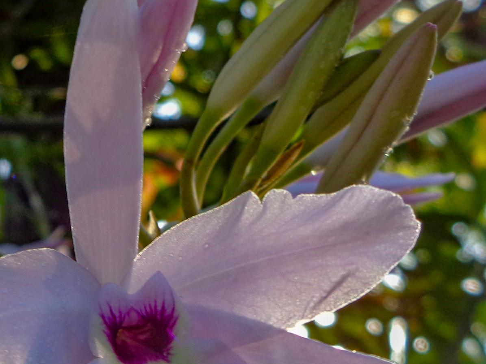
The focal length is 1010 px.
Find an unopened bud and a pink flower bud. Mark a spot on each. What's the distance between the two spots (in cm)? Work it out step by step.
Unopened bud: at (383, 114), depth ≈ 16.2 cm
Pink flower bud: at (164, 33), depth ≈ 15.6 cm
Gap across the image ≈ 3.7 cm
Depth gap = 16.2 - 15.6 = 0.6 cm
Straight-line distance = sqrt(gap across the image^2 + depth gap^2) = sqrt(3.7^2 + 0.6^2) = 3.7 cm
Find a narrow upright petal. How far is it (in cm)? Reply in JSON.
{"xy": [107, 131], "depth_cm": 14.7}
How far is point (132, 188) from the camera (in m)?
0.15
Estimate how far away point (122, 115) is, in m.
0.15
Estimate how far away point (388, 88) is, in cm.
16.1
